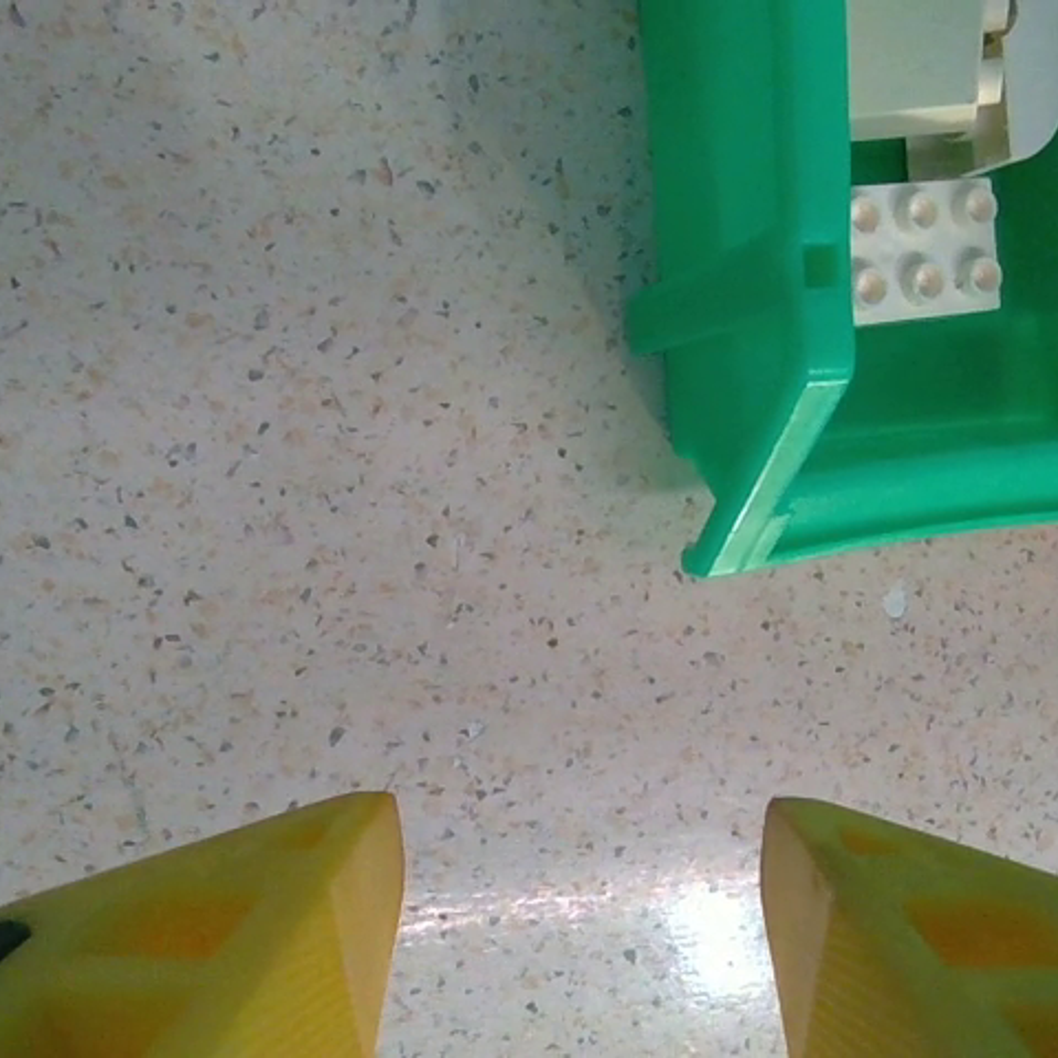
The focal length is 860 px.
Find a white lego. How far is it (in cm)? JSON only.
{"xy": [926, 245], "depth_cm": 20.1}
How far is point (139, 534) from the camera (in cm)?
17.9
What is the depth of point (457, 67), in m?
0.190
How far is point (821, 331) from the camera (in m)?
0.134
